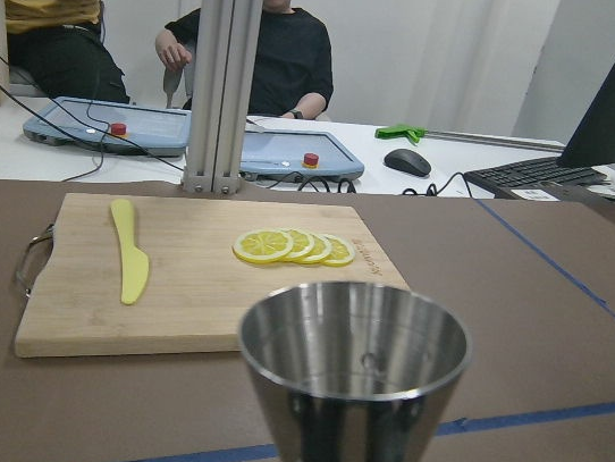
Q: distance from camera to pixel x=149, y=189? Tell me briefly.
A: 0.623 meters from the camera.
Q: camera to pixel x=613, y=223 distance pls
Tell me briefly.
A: Maybe 0.814 meters.
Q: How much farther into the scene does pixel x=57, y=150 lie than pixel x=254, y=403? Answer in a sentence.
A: It's 0.578 meters deeper.
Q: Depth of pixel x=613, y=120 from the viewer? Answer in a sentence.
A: It's 0.907 meters away.
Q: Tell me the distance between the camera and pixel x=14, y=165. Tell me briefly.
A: Estimated at 0.869 meters.
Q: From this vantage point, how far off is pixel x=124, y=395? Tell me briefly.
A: 0.355 meters from the camera.
